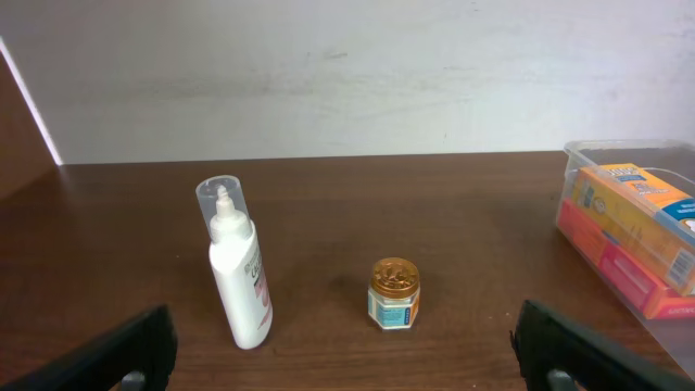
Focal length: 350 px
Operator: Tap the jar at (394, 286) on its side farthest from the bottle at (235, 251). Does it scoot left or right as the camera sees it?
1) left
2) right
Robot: 1
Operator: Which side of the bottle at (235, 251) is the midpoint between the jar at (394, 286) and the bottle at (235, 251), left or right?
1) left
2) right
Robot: 2
